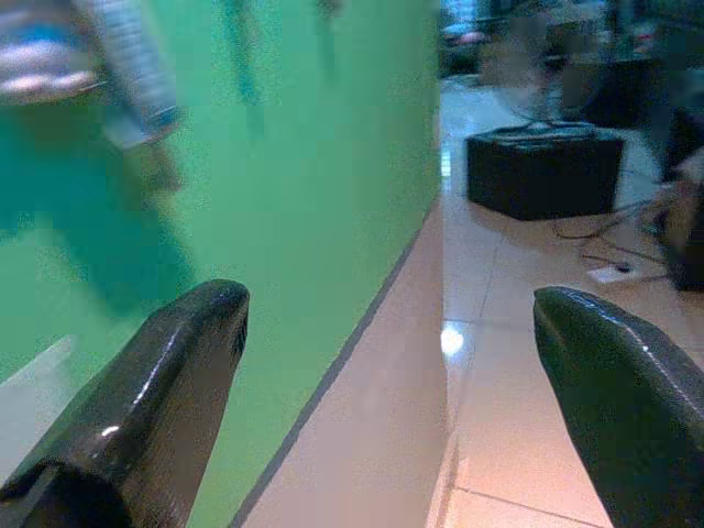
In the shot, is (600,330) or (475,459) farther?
(475,459)

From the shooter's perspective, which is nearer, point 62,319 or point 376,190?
point 62,319

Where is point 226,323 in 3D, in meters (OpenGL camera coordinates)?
(-0.025, -0.011, -0.084)

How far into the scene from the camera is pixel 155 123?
0.13 meters

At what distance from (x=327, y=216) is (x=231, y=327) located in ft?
0.72

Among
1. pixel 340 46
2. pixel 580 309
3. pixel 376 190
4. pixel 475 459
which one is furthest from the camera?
pixel 475 459

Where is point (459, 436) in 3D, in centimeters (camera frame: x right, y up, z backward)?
(21.1, -34.5, -91.8)

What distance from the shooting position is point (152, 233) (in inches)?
6.40

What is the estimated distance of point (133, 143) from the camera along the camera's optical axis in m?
0.14

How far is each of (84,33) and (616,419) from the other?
0.493 ft

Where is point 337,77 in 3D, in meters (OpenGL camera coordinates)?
(-0.013, 0.126, -0.293)

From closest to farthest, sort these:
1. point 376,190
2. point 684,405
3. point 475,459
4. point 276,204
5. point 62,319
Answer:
point 684,405, point 62,319, point 276,204, point 376,190, point 475,459

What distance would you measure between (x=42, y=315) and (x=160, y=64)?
0.08 metres

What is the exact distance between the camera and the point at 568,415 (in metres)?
0.09

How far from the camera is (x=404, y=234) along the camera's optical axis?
19.14 inches

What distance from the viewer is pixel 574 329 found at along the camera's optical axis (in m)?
0.09

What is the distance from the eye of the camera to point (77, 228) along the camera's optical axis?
135 mm

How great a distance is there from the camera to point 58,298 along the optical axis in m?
0.13

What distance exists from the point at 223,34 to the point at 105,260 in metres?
0.11

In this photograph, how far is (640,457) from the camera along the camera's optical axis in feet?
0.22

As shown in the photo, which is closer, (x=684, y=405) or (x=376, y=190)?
(x=684, y=405)

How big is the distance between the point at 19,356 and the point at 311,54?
0.702 feet

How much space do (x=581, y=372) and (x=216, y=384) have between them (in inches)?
2.69
